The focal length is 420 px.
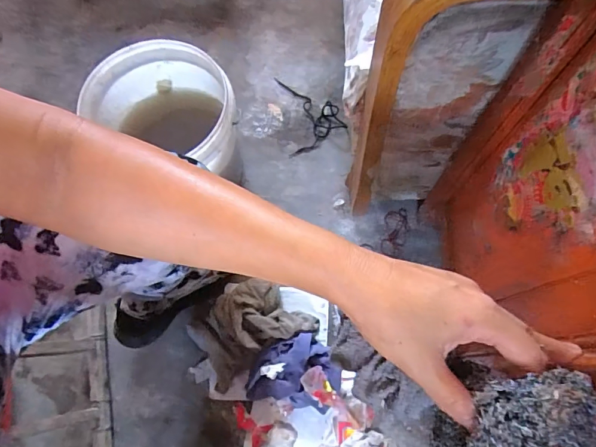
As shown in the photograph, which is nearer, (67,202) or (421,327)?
(421,327)

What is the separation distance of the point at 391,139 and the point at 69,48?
0.920 m

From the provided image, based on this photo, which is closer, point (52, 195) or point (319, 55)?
point (52, 195)

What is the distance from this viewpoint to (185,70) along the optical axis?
30.63 inches

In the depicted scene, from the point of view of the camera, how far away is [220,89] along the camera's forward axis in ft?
2.601

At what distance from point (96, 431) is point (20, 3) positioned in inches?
42.21

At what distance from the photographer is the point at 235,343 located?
766mm

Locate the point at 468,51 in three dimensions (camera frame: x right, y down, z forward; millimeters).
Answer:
(179, -180, 443)

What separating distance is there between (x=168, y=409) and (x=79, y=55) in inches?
34.92

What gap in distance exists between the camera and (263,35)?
1.034 m

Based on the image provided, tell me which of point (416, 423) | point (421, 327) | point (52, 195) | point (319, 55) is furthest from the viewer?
point (319, 55)

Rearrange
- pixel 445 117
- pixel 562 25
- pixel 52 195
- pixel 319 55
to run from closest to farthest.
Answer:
pixel 52 195 < pixel 562 25 < pixel 445 117 < pixel 319 55

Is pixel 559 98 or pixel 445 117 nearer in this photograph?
pixel 559 98

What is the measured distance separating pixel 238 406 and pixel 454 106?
1.986 feet

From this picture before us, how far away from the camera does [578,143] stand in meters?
0.324

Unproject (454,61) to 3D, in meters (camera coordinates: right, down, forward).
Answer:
(0.168, -0.174, 0.457)

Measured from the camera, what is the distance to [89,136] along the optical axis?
302 mm

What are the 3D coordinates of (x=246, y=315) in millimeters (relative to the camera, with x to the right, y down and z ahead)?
(-91, 162, 751)

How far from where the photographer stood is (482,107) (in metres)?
0.530

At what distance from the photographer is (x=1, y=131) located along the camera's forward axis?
0.879 ft

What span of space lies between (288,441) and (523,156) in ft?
1.959

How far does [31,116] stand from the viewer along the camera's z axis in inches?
11.25

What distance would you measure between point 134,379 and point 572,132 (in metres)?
0.763
